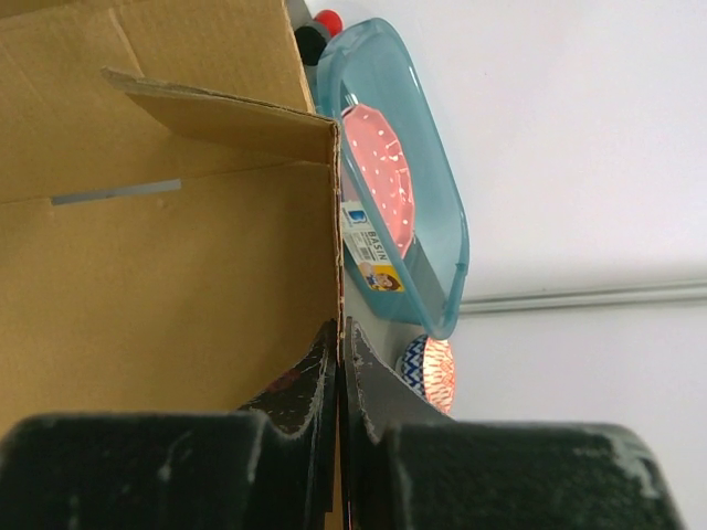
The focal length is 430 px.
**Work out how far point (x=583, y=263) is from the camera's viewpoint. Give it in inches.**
I'd say 27.4 in.

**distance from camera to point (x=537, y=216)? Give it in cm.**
It's about 66.3 cm away.

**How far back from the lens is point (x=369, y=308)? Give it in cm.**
It's roughly 55.0 cm from the lens.

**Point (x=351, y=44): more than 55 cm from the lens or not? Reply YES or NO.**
NO

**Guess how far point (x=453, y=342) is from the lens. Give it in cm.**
Looks like 79.4 cm.

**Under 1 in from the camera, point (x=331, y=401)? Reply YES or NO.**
NO

